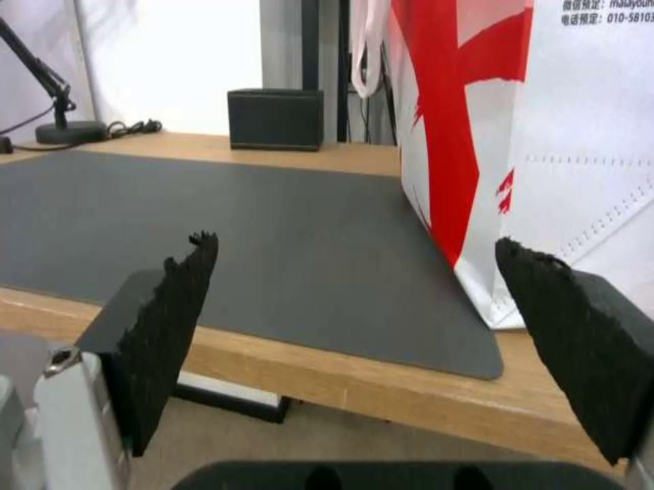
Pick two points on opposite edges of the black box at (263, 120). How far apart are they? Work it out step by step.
Real size ≈ 20.5 cm
Opposite edges: (229, 120), (322, 120)
Size in pixels = 322 - 229 = 93 px
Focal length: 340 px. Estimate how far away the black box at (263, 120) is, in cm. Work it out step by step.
Distance from the camera = focal length * real size / size in pixels = 340 * 20.5 / 93 = 74.9 cm
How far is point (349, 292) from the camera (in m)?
0.29
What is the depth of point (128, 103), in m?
0.96
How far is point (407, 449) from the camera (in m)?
1.15
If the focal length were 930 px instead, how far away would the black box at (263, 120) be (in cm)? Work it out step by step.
Distance from the camera = focal length * real size / size in pixels = 930 * 20.5 / 93 = 205.0 cm
